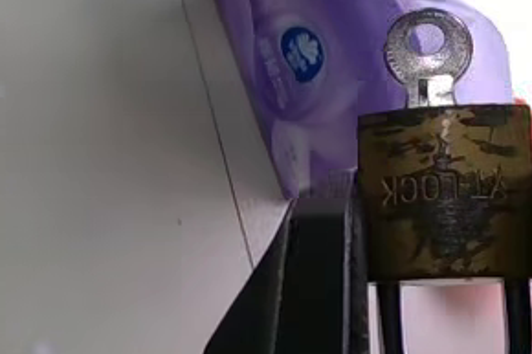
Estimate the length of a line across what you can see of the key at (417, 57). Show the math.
Physical span ≈ 1.3 cm
Endpoints: (386, 57), (472, 57)
Span in the image = 472 - 386 = 86 px
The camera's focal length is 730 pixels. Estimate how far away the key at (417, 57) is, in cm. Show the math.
Distance from the camera = focal length · physical span / span in the image = 730 · 1.3 / 86 = 11.0 cm
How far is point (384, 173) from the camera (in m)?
0.099
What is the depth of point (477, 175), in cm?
9.6
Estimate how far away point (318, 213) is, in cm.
8.4
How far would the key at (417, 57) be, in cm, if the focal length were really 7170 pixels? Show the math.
Distance from the camera = focal length · physical span / span in the image = 7170 · 1.3 / 86 = 108.4 cm
